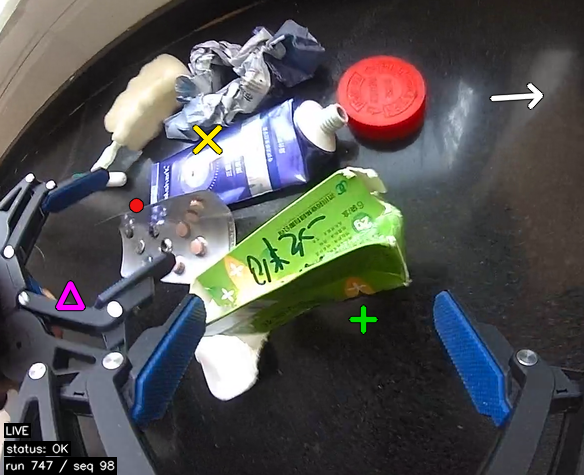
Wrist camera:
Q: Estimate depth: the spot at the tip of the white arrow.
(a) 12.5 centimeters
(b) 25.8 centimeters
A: (a) 12.5 centimeters
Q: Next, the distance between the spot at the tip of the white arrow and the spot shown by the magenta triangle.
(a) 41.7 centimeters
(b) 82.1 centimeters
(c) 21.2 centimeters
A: (a) 41.7 centimeters
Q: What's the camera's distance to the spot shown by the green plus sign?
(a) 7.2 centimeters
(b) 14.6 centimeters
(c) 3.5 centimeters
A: (b) 14.6 centimeters
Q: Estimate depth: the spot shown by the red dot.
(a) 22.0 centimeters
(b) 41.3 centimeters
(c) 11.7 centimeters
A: (a) 22.0 centimeters
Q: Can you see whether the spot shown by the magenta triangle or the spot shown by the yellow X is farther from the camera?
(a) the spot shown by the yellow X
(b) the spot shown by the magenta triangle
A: (b) the spot shown by the magenta triangle
